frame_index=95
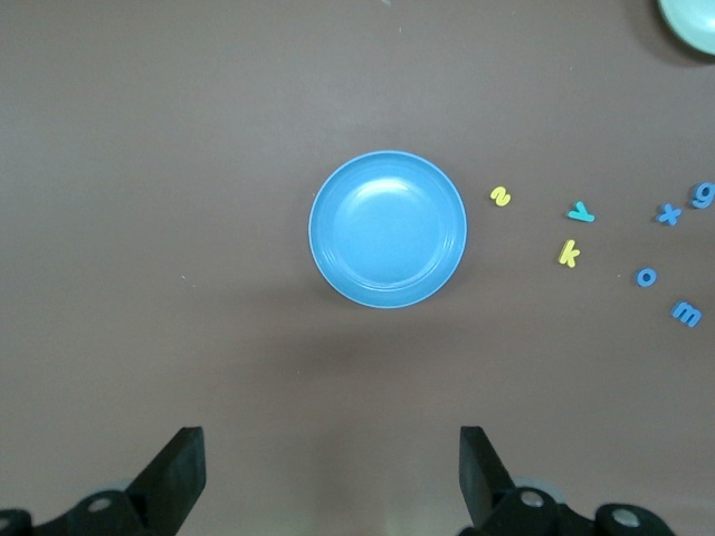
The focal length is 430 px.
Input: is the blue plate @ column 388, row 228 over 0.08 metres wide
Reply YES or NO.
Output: YES
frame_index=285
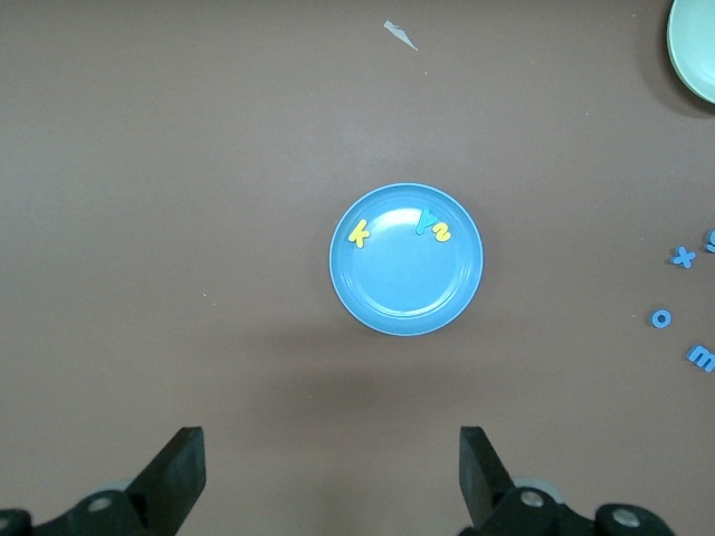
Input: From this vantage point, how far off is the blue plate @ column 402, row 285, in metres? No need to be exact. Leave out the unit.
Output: 0.57
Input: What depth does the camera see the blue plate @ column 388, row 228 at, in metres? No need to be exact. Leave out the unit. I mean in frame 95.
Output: 0.55
